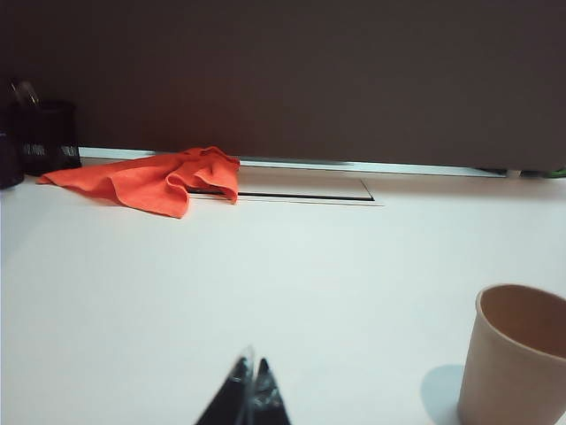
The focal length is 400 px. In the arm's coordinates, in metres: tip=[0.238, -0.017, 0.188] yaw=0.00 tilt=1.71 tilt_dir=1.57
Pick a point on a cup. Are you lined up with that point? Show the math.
Cup: pixel (514, 385)
Where the gripper would land, going straight down: below the picture
Offset right in the picture ≈ 0.142 m
Offset up in the picture ≈ 0.107 m
Picture right, in the arm's axes = (cos(yaw), sin(yaw)) = (cos(0.00), sin(0.00)) = (1.000, 0.000)
Picture up, in the arm's axes = (-sin(yaw), cos(yaw)) = (0.000, 1.000)
Move = offset right × picture right + offset up × picture up = 0.142 × (1.000, 0.000) + 0.107 × (0.000, 1.000) = (0.142, 0.107) m
New position = tip + move = (0.238, -0.017) + (0.142, 0.107) = (0.380, 0.090) m
Length of the move = √(0.142² + 0.107²) = 0.178 m
Lined up (within 0.02 m)? 0.178 ≥ 0.02, so no
